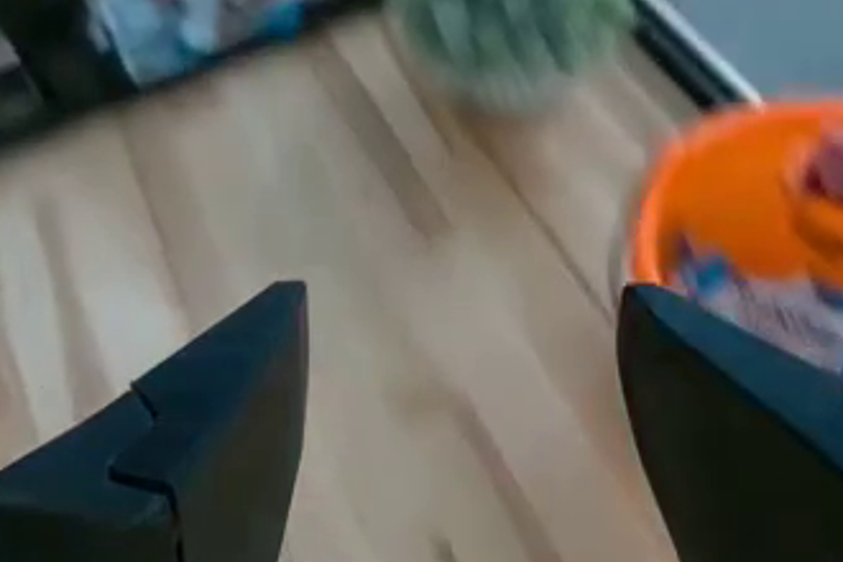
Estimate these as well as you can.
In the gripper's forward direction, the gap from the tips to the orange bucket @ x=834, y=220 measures 29 cm.
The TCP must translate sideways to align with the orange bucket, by 20 cm right.
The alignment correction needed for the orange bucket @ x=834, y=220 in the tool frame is 20 cm right and 11 cm down.
